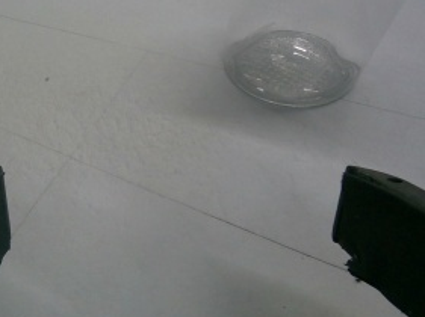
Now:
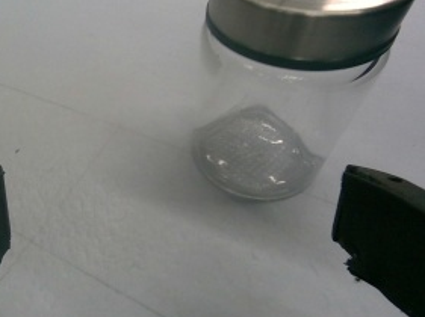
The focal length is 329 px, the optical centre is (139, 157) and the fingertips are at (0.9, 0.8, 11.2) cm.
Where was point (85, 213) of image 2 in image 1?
[121, 130]
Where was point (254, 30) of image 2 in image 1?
out of view
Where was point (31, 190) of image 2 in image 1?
[65, 113]
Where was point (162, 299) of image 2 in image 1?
[207, 200]
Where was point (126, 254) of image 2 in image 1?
[166, 163]
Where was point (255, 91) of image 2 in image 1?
[287, 6]
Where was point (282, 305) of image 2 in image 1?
[326, 199]
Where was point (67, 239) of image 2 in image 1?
[105, 153]
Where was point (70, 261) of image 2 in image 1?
[111, 172]
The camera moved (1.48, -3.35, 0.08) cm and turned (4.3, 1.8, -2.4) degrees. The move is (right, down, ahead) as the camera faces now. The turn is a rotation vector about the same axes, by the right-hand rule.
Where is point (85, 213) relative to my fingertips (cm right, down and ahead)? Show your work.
Same point in image 1: (121, 130)
Lens distortion: small
Without the rotation = (121, 130) rotated by (-4.3, -1.8, 2.4) degrees = (111, 154)
Parallax in y = 154 - 213 = -59 px
Pixels from centre = 154 - 157 = -3 px
Depth = (focal length × move down - pixels from centre × move ahead) / parallax = (329 × (-3.35) - (-3) × 0.08) / (-59) = (-1102.15 - (-0.24)) / (-59) = -1101.91 / (-59) = 18.7 cm
Right of the camera = (x - centre x) × depth / focal length = (85 - 139) × 18.7 / 329 = -3.1 cm
Down from the camera = (y - centre y) × depth / focal length = (213 - 157) × 18.7 / 329 = 3.2 cm
From the fingertips = (right, down, depth) - fingertips = (-3.1, 3.2, 18.7) - (0.9, 0.8, 11.2) = (-4.0, 2.4, 7.5) cm
Between the fingers? no
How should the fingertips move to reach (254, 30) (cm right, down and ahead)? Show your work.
Same point in image 1: out of view, so can't triangulate
Depth by eye ≈ 11.8 cm
Right of the camera = (x - centre x) × depth / focal length = (254 - 139) × 11.8 / 329 = 4.1 cm
Down from the camera = (y - centre y) × depth / focal length = (30 - 157) × 11.8 / 329 = -4.6 cm
From the fingertips = (right, down, depth) - fingertips = (4.1, -4.6, 11.8) - (0.9, 0.8, 11.2) = (3.2, -5.4, 0.6) cm
Between the fingers? no
